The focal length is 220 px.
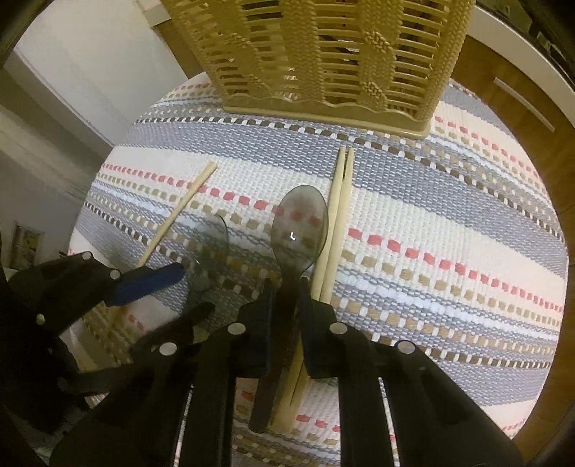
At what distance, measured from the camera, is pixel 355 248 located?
13.0 centimetres

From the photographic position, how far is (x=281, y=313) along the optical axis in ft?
0.413

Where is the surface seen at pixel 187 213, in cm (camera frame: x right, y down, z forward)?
(-7.7, -1.6, 16.0)

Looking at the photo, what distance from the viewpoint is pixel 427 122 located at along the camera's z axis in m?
0.132

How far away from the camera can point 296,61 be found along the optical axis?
108 mm

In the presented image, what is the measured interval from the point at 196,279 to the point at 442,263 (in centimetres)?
16.7

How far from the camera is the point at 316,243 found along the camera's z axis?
132 mm

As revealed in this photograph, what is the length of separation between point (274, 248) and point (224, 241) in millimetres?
35

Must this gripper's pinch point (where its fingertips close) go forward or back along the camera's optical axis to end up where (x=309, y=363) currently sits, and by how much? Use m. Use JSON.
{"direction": "back", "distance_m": 0.058}

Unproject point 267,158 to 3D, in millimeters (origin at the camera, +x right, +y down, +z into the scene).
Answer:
(-14, -56, 158)

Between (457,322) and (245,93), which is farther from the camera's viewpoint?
(245,93)

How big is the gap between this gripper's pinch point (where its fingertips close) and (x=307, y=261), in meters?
0.023

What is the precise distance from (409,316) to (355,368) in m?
0.075

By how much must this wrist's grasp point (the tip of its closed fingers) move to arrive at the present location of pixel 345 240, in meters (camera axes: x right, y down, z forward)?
(0.035, -0.033, 0.003)

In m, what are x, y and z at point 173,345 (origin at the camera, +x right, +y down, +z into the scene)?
(-0.042, 0.041, 0.066)

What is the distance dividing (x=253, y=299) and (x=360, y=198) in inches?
3.69

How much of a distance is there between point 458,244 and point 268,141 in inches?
6.27

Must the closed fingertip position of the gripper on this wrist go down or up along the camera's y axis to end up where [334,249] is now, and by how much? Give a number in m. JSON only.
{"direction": "up", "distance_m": 0.027}

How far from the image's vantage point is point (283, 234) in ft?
0.456

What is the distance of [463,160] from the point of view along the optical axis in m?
0.127

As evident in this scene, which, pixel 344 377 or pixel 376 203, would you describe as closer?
pixel 344 377

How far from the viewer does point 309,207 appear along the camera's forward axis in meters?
0.140

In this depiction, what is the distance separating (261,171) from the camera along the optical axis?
6.14 inches

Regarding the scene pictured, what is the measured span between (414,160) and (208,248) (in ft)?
0.527

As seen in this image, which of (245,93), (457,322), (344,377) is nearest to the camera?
(344,377)

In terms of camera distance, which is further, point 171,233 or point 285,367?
point 171,233

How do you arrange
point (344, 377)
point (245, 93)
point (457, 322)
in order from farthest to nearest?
1. point (245, 93)
2. point (457, 322)
3. point (344, 377)
